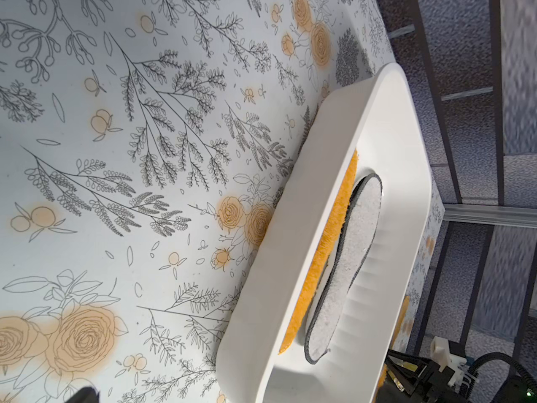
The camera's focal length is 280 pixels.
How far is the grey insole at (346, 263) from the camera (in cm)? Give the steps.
Physical size: about 25.1 cm
Endpoints: (313, 363), (376, 175)
Size in the image = sqrt((376 - 313)^2 + (363 - 175)^2) = 198 px
Distance from the camera = focal length * physical size / size in the image = 280 * 25.1 / 198 = 35.5 cm
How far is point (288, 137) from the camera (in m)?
0.290
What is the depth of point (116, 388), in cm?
20.3
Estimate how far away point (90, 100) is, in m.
0.167
